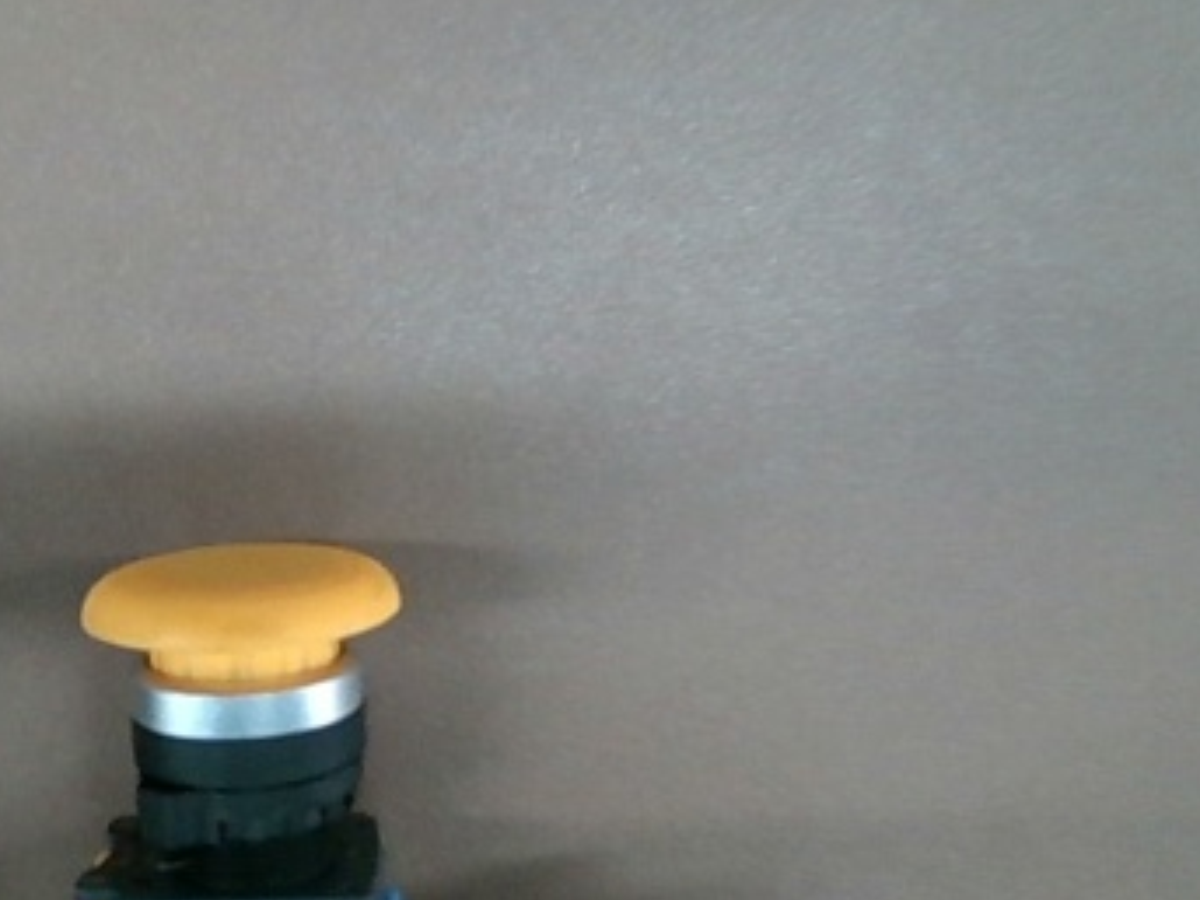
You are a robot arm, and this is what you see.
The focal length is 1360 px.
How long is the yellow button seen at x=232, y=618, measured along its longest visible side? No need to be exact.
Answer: 4 centimetres
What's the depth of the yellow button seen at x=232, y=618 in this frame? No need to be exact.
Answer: 16 centimetres
